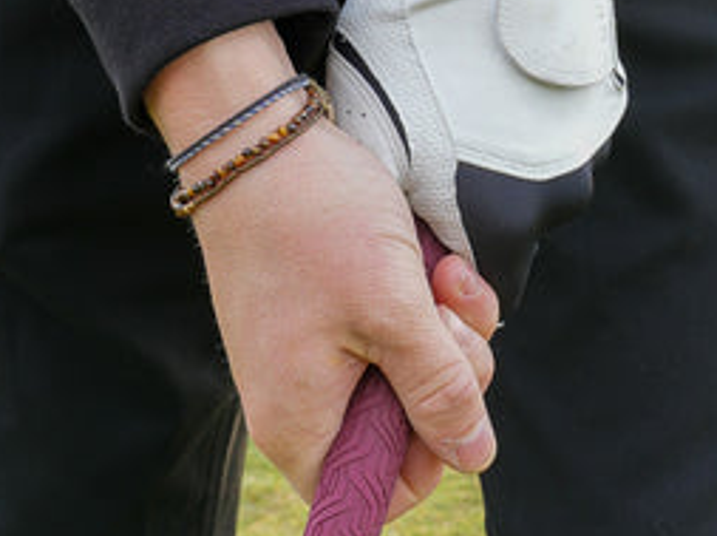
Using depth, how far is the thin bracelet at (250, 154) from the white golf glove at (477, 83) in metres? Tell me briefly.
Estimated: 0.078m.
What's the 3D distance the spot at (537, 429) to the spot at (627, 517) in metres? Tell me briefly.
Around 0.045m.
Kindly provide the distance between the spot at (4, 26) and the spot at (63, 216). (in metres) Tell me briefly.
roughly 0.072m
